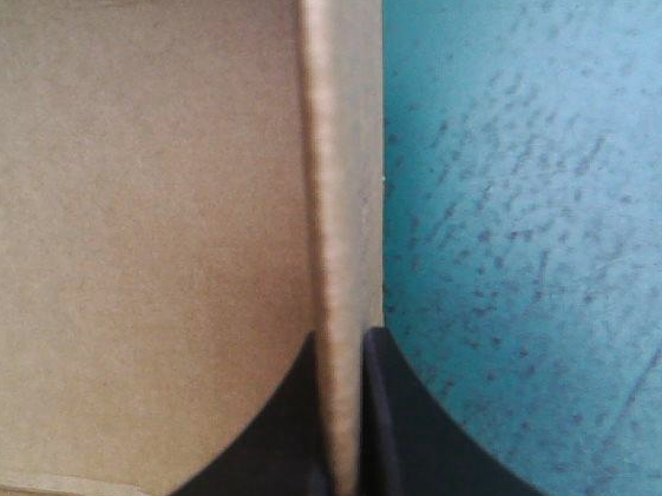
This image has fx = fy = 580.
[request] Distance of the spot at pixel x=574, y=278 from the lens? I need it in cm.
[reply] approximately 19.2 centimeters
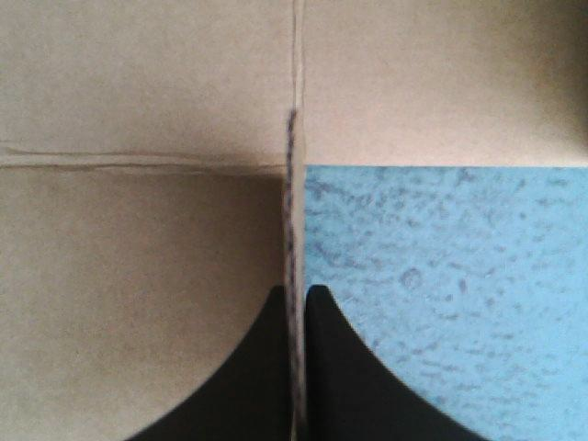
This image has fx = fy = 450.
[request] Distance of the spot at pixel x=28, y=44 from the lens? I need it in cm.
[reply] approximately 14.5 centimeters
